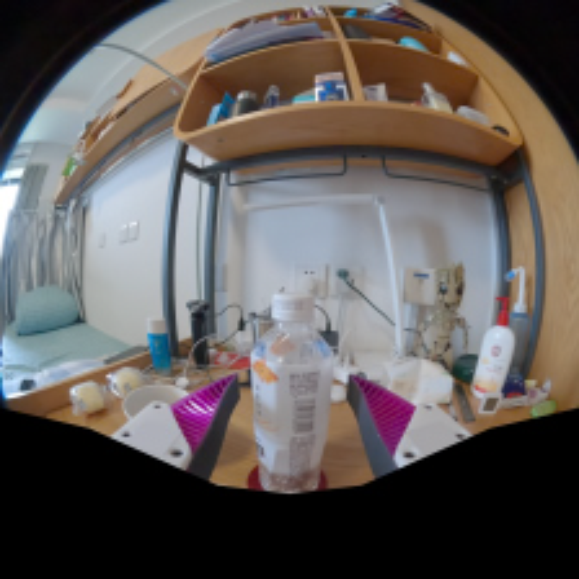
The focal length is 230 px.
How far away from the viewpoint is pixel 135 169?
791 millimetres

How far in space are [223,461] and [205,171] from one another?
2.025 feet

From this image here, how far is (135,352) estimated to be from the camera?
0.68 m

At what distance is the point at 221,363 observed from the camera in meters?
0.52

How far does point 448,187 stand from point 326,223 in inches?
14.28

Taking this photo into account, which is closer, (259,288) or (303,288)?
(303,288)

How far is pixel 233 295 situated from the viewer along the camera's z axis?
2.135ft

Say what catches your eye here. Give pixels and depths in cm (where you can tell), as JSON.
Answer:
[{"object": "wooden shelf", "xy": [337, 125], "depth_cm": 33.3}, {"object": "white spray bottle", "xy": [489, 360]}, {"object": "blue container", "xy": [161, 347], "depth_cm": 38.7}, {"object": "small white cup", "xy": [148, 399]}, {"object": "plush toy", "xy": [443, 321], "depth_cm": 36.9}, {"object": "wooden desk", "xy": [52, 394]}]

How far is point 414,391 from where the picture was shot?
31.6cm

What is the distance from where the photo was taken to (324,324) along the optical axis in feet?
1.83

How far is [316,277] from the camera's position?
566mm

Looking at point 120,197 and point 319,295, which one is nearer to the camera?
point 319,295

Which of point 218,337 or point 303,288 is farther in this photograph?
point 218,337

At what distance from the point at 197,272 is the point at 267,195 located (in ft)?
1.05

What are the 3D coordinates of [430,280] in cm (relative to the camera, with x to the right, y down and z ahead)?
(32.0, -1.8, 44.8)

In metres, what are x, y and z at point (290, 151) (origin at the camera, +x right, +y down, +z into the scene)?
(0.000, -0.308, 0.442)

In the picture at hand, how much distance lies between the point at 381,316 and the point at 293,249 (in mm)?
284

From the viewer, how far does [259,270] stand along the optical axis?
2.026ft
